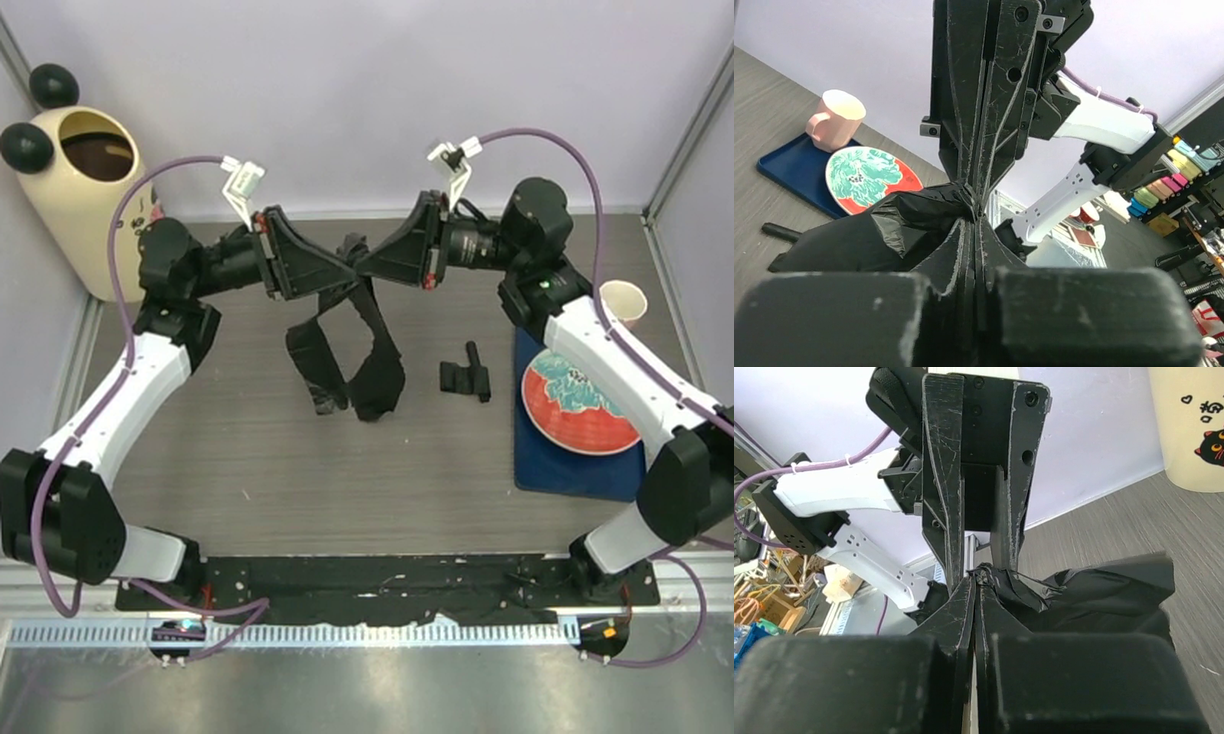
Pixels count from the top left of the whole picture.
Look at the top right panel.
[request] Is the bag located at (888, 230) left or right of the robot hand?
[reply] Left
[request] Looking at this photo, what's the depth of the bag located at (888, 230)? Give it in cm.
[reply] Approx. 15.3 centimeters
